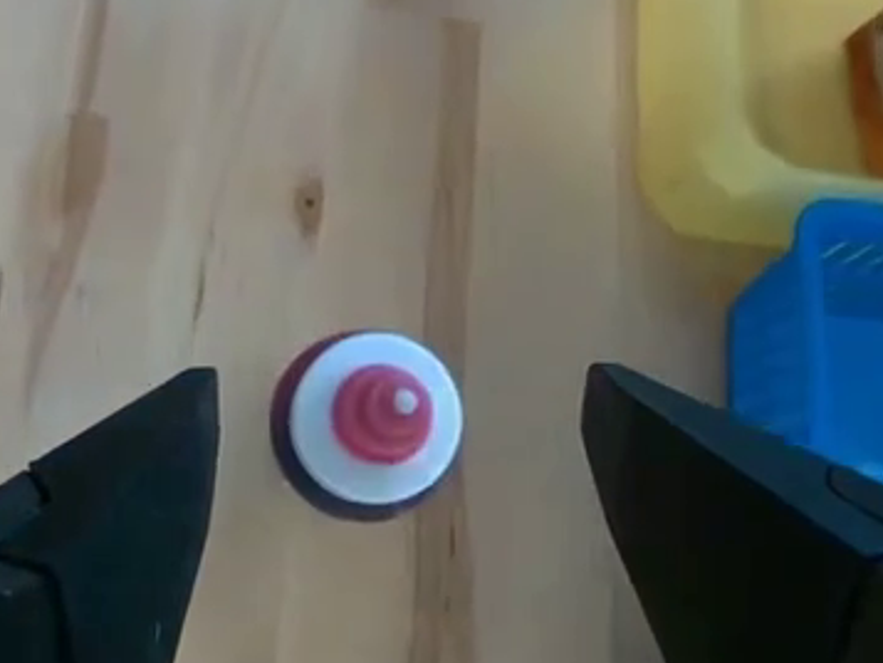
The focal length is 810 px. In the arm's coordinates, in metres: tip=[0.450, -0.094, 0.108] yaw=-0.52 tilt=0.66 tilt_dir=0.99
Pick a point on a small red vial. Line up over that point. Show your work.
Small red vial: at (372, 421)
Where the gripper would land: (411, 423)
Error right in the picture ≈ -0.006 m
Error up in the picture ≈ 0.000 m
Picture right, in the arm's axes = (cos(yaw), sin(yaw)) = (cos(-0.52), sin(-0.52)) = (0.868, -0.497)
Picture up, in the arm's axes = (-sin(yaw), cos(yaw)) = (0.497, 0.868)
Move = error right × picture right + error up × picture up = -0.006 × (0.868, -0.497) + 0.000 × (0.497, 0.868) = (-0.005, 0.003) m
Goal = tip + move = (0.450, -0.094) + (-0.005, 0.003) = (0.445, -0.091) m
Distance to move = √((-0.005)² + 0.003²) = 0.006 m
Lined up already (within 0.02 m)? 0.006 < 0.02, so yes
